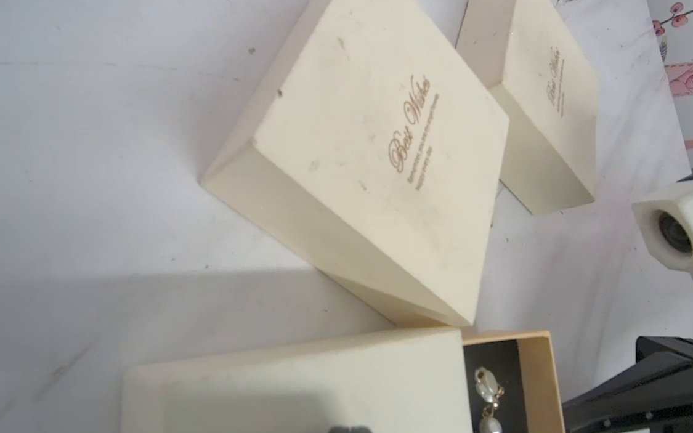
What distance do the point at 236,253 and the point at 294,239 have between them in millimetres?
18

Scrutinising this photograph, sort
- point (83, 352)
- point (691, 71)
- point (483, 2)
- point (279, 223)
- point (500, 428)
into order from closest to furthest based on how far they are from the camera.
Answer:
point (83, 352), point (279, 223), point (500, 428), point (483, 2), point (691, 71)

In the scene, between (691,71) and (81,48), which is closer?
(81,48)

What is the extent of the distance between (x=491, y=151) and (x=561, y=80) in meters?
0.098

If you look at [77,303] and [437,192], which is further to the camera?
[437,192]

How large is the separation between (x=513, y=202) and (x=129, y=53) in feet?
0.655

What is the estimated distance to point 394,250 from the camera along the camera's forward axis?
12.0cm

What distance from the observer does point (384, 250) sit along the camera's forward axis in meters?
0.118

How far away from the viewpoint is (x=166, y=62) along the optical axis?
12.6cm

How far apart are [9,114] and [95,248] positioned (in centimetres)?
3.5

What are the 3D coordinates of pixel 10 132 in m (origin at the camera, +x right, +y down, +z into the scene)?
(-0.080, -0.019, 0.099)

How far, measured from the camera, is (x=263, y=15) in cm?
15.3

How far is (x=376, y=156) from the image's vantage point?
123mm

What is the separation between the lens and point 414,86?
0.142 metres

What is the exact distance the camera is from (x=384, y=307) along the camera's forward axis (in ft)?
0.493

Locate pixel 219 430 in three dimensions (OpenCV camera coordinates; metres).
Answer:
(-0.024, 0.038, 0.079)

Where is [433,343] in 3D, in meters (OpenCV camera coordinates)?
(0.025, 0.035, 0.119)

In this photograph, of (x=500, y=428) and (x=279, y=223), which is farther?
(x=500, y=428)

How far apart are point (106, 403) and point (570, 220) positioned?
0.276 metres

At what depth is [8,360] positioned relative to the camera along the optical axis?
0.298 ft

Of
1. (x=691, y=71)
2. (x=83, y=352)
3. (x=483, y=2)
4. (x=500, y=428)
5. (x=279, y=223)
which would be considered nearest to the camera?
(x=83, y=352)

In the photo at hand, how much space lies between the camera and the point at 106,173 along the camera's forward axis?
11.0 centimetres

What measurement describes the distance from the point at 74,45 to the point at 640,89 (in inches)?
20.78
